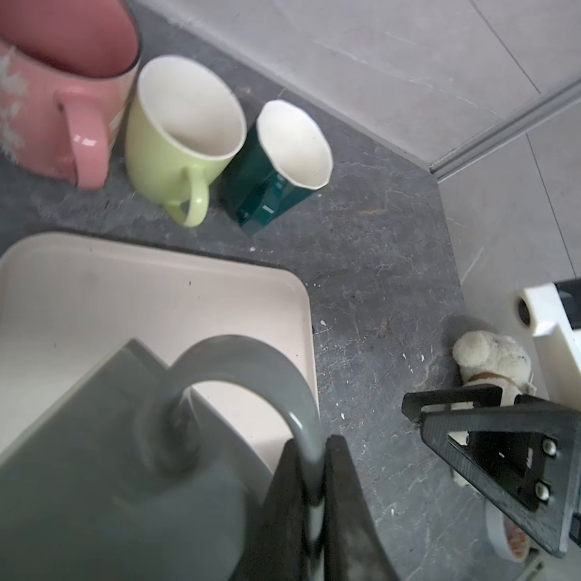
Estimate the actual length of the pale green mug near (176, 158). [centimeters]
That's around 11.6 cm.

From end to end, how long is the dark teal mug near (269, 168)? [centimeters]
I'd say 11.9 cm.

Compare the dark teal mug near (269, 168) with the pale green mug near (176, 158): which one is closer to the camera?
Going with the pale green mug.

